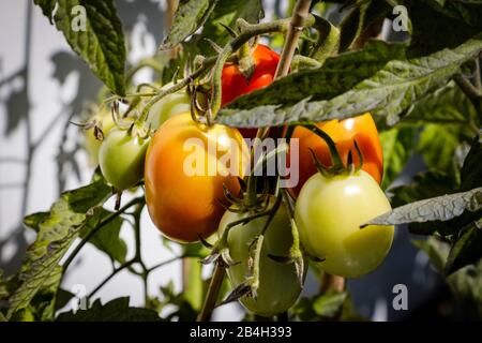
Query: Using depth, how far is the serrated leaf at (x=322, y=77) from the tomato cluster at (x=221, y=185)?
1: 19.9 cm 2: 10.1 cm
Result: 2: 10.1 cm
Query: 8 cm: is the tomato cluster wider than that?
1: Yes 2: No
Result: 1: Yes
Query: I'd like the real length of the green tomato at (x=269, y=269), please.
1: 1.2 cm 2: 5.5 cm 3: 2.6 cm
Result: 2: 5.5 cm
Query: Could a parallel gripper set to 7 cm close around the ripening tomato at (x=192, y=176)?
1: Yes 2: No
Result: 1: Yes
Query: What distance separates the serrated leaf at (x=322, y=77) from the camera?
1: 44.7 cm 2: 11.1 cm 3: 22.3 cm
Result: 1: 44.7 cm
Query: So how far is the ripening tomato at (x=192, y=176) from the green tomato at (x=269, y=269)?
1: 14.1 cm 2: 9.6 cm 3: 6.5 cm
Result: 3: 6.5 cm
